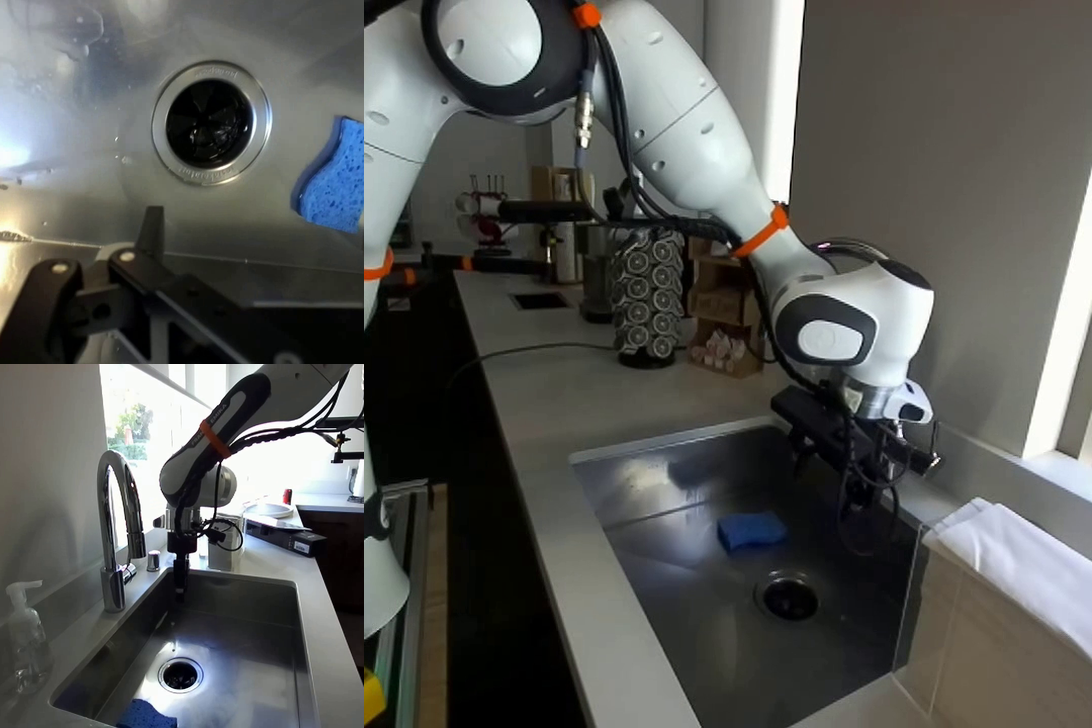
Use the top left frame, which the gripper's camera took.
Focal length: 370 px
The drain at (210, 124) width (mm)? 118 millimetres
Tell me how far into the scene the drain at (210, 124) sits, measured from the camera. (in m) 0.394 metres
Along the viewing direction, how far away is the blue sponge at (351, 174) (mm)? 388 millimetres
